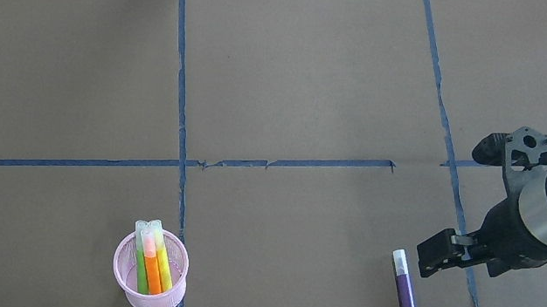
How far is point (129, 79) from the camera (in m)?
0.945
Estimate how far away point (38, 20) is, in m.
0.986
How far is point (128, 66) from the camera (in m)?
0.960
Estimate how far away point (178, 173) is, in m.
0.891
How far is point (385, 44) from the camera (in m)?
0.977
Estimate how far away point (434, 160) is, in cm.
90.1
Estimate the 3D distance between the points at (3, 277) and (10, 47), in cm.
38.3
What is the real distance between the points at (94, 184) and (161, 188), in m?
0.097
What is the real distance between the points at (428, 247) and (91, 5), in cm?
66.0
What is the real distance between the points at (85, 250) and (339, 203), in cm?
36.8
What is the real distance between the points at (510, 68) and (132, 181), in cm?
62.5
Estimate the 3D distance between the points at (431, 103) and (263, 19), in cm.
29.6
